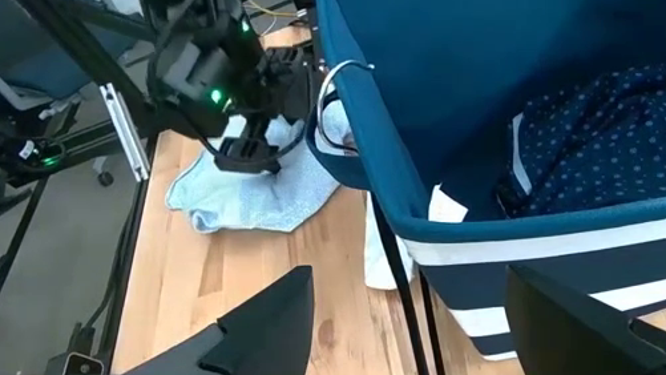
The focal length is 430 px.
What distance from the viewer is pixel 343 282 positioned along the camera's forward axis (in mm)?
451

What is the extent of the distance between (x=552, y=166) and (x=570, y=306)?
1.123ft

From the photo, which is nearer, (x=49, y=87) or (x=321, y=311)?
(x=321, y=311)

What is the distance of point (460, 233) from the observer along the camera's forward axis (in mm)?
147

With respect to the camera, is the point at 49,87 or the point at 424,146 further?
the point at 49,87

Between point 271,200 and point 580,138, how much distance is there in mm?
348

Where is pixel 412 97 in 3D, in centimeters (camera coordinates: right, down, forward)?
(7.7, -8.6, 41.2)

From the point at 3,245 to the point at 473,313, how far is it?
2.999 m

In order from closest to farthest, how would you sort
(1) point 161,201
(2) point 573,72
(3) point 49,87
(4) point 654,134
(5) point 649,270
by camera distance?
(5) point 649,270
(4) point 654,134
(2) point 573,72
(1) point 161,201
(3) point 49,87

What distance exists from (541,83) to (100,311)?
564 mm

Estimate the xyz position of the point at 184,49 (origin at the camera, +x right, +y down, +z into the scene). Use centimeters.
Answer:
(-12.6, -11.7, 38.7)

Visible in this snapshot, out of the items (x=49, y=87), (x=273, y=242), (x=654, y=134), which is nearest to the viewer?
(x=654, y=134)

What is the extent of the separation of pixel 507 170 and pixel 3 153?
0.838m

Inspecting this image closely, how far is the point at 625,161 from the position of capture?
32.9cm

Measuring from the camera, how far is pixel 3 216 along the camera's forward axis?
274.4 cm

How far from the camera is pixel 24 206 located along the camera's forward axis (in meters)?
2.735

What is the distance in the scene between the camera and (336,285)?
451 mm

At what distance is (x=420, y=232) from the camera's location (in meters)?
0.151

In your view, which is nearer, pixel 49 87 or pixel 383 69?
pixel 383 69

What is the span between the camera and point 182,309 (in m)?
0.507

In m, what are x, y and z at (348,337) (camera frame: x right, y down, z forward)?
(0.016, 0.144, 0.409)

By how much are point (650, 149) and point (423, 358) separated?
0.255 meters

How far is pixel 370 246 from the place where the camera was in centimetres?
45.9
